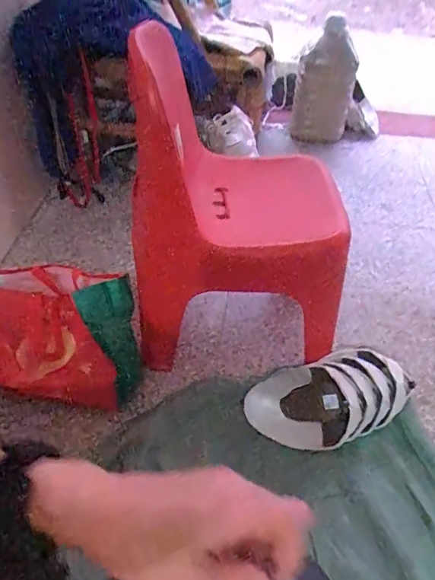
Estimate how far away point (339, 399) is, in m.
0.83
